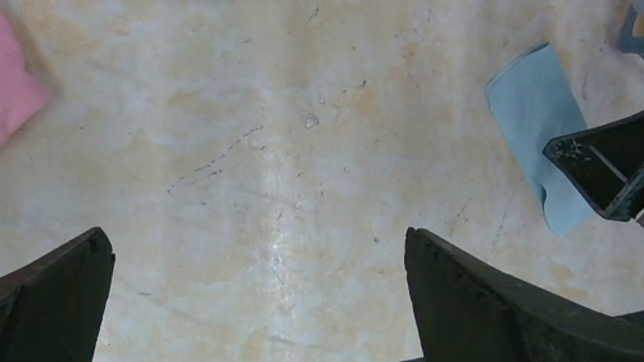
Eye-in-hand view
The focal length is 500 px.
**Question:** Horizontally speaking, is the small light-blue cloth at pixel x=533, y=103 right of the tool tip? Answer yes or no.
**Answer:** Yes.

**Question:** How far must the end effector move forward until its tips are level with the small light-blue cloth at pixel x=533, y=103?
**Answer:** 19.7 centimeters.

